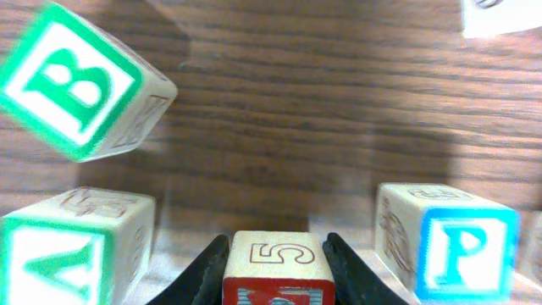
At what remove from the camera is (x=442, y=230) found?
8.1 centimetres

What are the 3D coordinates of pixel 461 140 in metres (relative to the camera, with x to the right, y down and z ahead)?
(0.076, -0.005, 0.110)

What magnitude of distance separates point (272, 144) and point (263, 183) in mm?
15

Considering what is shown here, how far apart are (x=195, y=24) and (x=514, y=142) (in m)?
0.13

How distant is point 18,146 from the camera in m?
0.10

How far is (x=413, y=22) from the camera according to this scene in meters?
0.10

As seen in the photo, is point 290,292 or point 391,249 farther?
point 391,249

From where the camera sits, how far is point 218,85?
102 millimetres

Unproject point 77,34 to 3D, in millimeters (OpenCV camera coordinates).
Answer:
(-49, -30, 69)

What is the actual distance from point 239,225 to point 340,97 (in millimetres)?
63

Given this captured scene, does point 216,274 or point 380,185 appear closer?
point 216,274

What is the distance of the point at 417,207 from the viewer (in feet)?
0.27

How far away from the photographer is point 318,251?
0.09 meters

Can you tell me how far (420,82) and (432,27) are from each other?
0.83 inches

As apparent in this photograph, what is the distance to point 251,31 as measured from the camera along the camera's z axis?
0.328 ft

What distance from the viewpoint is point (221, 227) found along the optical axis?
0.354 ft

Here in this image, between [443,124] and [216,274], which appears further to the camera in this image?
[443,124]

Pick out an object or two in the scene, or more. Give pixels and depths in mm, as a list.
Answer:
- block (68,254): 74 mm
